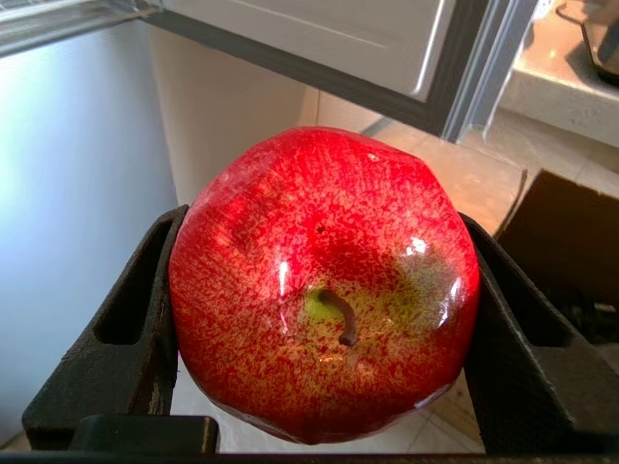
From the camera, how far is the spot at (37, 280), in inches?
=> 27.8 inches
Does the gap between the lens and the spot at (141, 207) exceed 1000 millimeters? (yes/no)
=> No
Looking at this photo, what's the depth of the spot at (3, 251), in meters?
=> 0.632 meters
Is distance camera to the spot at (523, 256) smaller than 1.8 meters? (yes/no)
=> Yes
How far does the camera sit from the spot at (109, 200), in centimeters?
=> 75.2 centimeters
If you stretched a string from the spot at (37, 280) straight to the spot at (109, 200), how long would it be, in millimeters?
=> 192 millimeters
